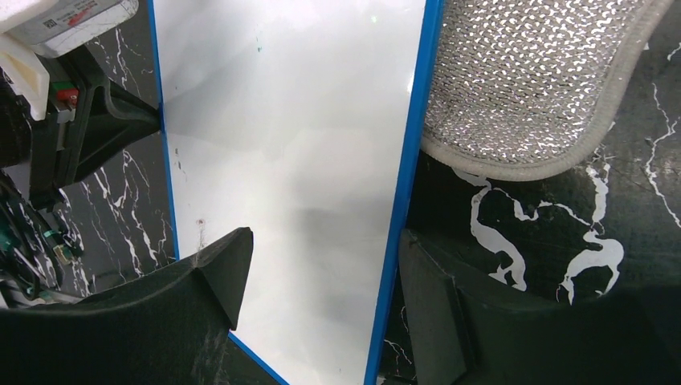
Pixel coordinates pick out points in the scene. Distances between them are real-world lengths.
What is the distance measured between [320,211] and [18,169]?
0.156 metres

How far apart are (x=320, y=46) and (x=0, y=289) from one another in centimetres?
74.6

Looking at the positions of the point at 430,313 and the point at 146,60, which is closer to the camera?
the point at 430,313

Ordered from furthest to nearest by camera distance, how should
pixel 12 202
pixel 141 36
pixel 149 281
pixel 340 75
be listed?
pixel 12 202
pixel 141 36
pixel 340 75
pixel 149 281

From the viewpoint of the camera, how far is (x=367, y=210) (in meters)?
0.185

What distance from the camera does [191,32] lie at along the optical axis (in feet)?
0.722

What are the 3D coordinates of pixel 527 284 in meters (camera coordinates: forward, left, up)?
(0.176, -0.095, -0.045)

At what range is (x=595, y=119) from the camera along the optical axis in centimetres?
12.7

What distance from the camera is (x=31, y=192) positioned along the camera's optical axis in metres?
0.182

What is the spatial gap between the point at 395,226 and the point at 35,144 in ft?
0.559

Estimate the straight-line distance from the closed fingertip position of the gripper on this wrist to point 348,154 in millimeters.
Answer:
53

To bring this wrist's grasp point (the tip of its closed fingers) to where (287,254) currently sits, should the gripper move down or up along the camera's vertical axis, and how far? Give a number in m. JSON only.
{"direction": "down", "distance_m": 0.021}

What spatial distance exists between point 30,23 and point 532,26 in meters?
0.175

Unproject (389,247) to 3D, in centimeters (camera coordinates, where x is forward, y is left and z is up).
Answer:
(18.2, -2.5, -2.7)

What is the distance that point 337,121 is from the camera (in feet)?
0.594

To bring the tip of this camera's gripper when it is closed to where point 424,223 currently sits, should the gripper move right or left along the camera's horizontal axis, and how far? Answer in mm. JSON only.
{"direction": "right", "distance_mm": 54}

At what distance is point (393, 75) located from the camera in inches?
6.18

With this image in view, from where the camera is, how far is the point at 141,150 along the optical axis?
29.3cm

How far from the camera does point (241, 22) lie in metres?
0.198

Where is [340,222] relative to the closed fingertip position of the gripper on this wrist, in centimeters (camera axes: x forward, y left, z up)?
(4.9, -0.8, 0.3)

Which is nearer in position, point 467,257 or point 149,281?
point 149,281

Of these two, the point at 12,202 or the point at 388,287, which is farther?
the point at 12,202

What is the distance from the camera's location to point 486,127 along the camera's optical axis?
144 millimetres

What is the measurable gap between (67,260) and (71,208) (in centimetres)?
7.8

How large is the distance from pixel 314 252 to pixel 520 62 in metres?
0.148

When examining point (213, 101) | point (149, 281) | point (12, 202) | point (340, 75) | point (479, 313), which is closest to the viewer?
point (479, 313)

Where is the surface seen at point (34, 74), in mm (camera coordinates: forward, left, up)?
(125, 112, 44)
